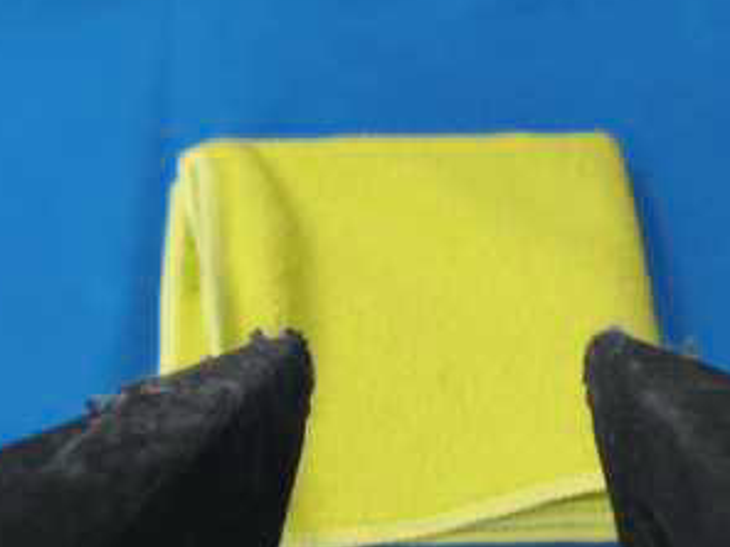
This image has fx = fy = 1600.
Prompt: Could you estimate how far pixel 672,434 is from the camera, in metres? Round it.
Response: approximately 0.12 metres

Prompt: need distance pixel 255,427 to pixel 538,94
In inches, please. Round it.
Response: approximately 17 inches

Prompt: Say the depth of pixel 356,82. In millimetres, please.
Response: approximately 573 millimetres

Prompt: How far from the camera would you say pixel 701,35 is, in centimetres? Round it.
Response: approximately 57 centimetres

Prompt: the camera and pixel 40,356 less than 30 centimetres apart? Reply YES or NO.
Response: NO

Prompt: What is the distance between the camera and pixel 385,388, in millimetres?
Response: approximately 443 millimetres

